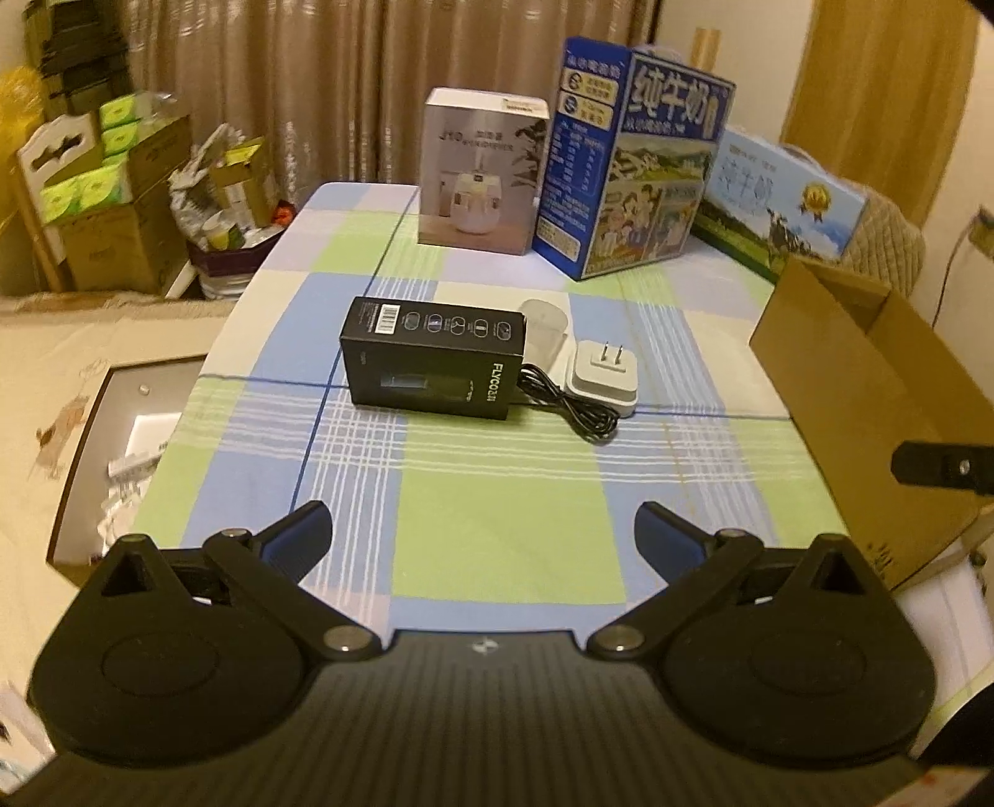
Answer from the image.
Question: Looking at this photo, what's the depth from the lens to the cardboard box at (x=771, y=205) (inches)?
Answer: Close to 22.3 in.

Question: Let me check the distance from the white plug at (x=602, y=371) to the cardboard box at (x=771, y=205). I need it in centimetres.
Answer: approx 46.9 cm

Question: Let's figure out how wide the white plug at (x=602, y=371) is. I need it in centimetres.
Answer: The white plug at (x=602, y=371): about 6.0 cm.

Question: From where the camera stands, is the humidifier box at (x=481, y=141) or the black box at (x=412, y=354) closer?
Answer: Looks like the black box.

